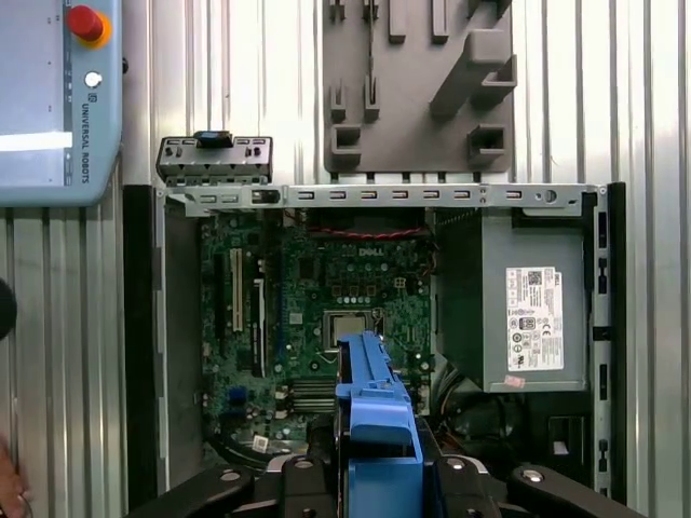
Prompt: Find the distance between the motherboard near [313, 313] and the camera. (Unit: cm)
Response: 45.4 centimetres

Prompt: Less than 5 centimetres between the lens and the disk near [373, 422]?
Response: No

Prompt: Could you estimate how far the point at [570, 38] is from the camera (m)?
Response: 0.480 metres

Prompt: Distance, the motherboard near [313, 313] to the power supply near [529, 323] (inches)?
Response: 8.6 inches

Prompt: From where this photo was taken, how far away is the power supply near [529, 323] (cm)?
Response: 31.8 centimetres

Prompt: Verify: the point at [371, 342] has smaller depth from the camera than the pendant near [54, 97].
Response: Yes

